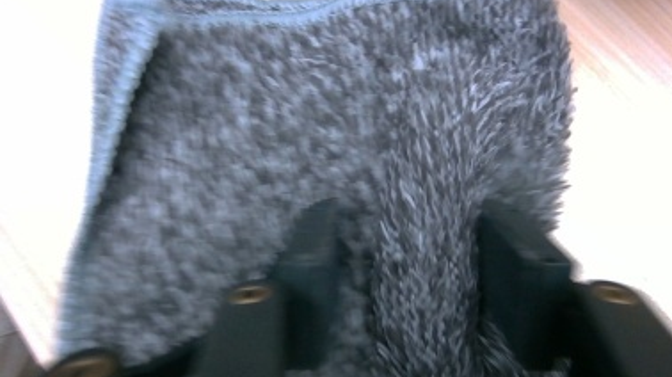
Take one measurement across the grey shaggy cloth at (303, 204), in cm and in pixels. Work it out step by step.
Real size ~ 12.7 cm
Edge pixels: (88, 204), (557, 204)
Apparent size = 557 - 88 = 469 px
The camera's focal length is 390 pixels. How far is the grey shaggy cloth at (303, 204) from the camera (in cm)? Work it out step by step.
Distance from the camera = focal length * real size / apparent size = 390 * 12.7 / 469 = 10.6 cm
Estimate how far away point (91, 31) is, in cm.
13.6
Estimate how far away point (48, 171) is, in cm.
12.2
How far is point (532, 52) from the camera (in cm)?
10.7
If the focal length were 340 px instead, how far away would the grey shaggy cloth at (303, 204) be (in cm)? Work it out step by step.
Distance from the camera = focal length * real size / apparent size = 340 * 12.7 / 469 = 9.2 cm
